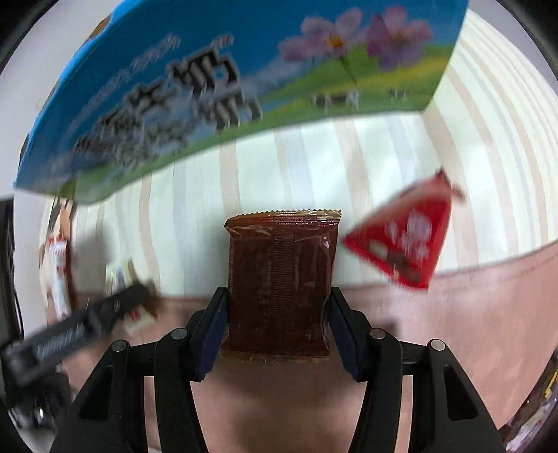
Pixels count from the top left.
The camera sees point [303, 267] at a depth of 11 cm.
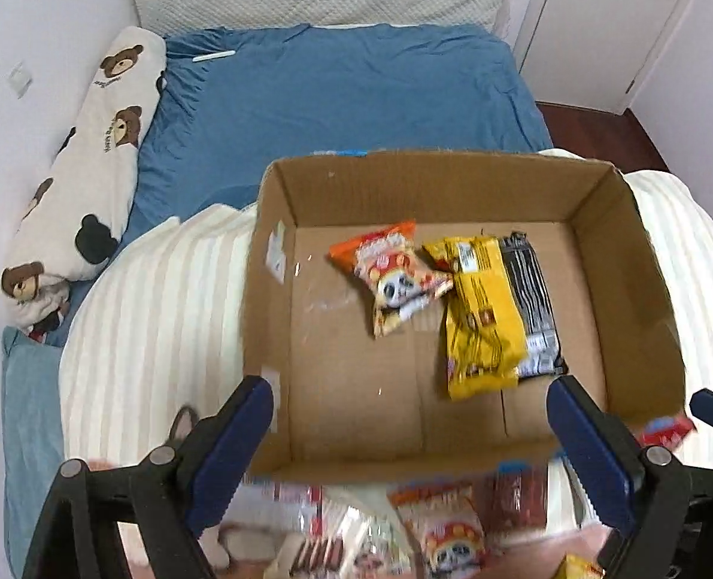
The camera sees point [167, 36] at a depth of 109 cm.
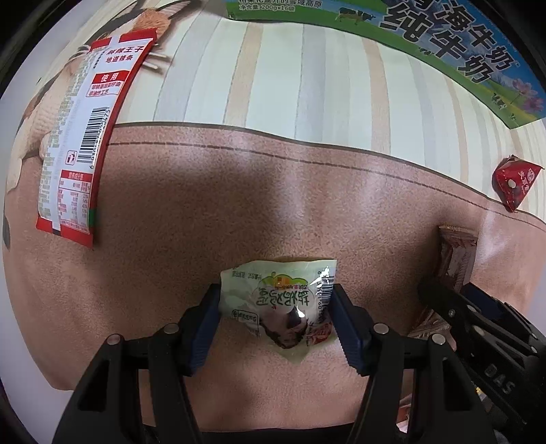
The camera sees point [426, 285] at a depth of 12 cm.
